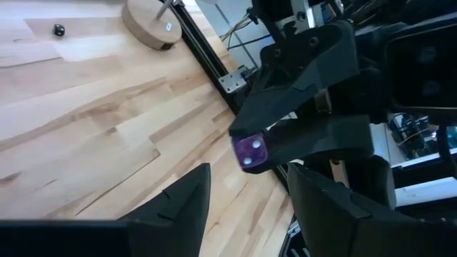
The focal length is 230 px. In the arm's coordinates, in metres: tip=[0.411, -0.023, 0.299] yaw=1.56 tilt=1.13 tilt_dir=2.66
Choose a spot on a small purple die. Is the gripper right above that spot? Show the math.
Small purple die: at (249, 151)
Spot straight below the gripper: (251, 171)
Offset right in the image ≈ -0.009 m
Offset up in the image ≈ 0.004 m
Image right, in the arm's axes = (cos(yaw), sin(yaw)) = (cos(1.56), sin(1.56)) = (0.011, 1.000)
Image up, in the arm's axes = (-sin(yaw), cos(yaw)) = (-1.000, 0.011)
Move = offset right × image right + offset up × image up = -0.009 × (0.011, 1.000) + 0.004 × (-1.000, 0.011) = (-0.004, -0.009) m
New position = tip + move = (0.411, -0.023) + (-0.004, -0.009) = (0.407, -0.032) m
Length of the move = √((-0.004)² + (-0.009)²) = 0.010 m
Lined up (within 0.02 m)? 0.010 < 0.02, so yes
